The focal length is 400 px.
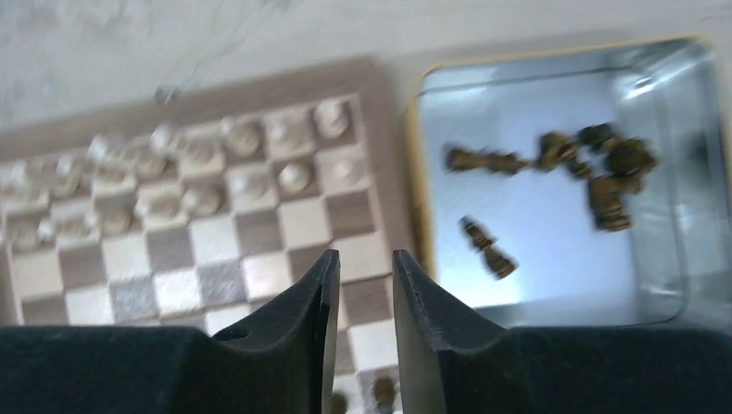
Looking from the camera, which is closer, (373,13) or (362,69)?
(362,69)

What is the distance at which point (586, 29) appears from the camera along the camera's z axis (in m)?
0.291

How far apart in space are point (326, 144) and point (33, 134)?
0.656 feet

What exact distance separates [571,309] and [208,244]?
0.831 ft

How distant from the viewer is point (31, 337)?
34 millimetres

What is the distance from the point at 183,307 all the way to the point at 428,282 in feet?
0.699

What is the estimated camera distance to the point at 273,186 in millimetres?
266

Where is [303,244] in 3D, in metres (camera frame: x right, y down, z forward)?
(-0.041, 0.024, 0.264)

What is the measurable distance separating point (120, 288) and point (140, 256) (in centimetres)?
2.5

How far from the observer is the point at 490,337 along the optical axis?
7.2 centimetres

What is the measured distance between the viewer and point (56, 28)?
303 millimetres

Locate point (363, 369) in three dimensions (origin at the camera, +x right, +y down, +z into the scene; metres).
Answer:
(-0.001, 0.106, 0.260)

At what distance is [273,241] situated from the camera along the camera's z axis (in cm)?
26.5

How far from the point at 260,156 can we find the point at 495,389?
0.247m

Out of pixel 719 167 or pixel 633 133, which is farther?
pixel 633 133

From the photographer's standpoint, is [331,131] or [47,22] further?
[47,22]

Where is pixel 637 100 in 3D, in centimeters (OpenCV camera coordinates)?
(19.4, -7.6, 28.4)

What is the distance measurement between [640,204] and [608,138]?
0.177 ft

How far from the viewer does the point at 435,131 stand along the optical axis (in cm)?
28.8

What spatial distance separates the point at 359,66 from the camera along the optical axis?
0.269m

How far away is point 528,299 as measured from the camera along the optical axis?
0.279m
